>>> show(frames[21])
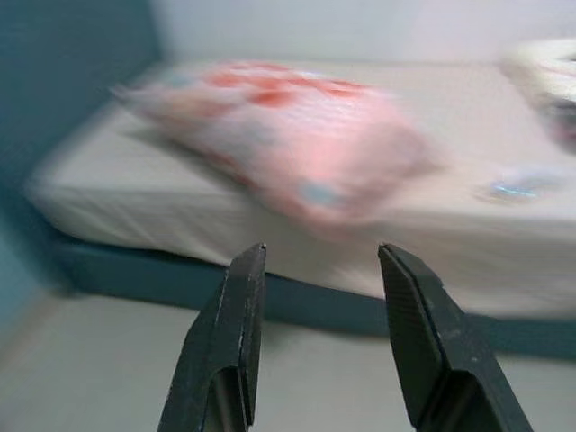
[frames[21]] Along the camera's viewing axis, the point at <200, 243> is 82.0 centimetres out.
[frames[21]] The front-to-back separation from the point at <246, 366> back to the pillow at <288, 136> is 52.6 centimetres.
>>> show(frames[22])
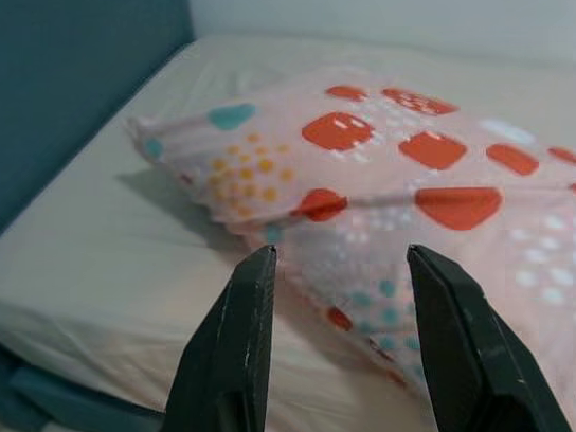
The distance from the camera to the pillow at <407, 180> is 38.7 centimetres.
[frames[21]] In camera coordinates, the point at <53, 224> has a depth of 92.2 centimetres.
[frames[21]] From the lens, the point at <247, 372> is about 7.0 centimetres away.
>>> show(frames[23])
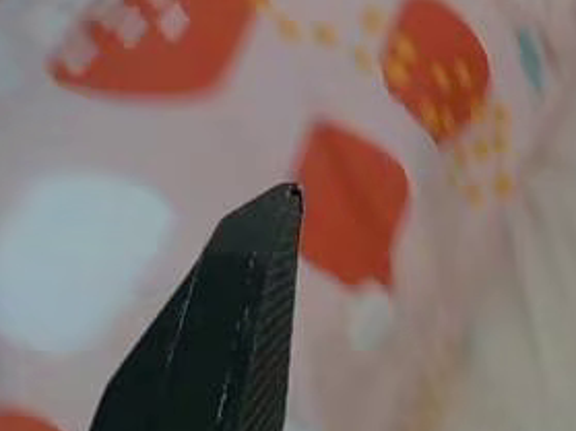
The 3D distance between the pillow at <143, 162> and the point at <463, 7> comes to 16.0 centimetres.
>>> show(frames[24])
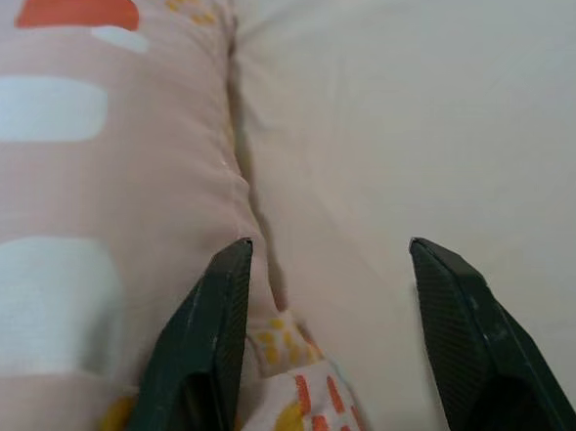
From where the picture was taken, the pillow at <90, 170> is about 10.5 centimetres away.
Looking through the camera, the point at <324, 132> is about 19.5 centimetres away.
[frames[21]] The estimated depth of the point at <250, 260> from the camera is 9.7 centimetres.
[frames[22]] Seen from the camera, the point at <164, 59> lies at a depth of 100.2 centimetres.
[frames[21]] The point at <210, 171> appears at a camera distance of 80.0 centimetres.
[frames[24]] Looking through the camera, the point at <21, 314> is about 7.8 centimetres away.
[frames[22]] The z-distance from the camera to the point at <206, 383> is 6.9 centimetres.
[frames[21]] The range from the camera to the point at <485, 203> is 65.7 centimetres.
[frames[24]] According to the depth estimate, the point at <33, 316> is 7.8 centimetres from the camera.
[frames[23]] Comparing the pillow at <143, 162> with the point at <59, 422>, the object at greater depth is the pillow at <143, 162>.
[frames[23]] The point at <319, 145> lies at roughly 28.0 centimetres from the camera.
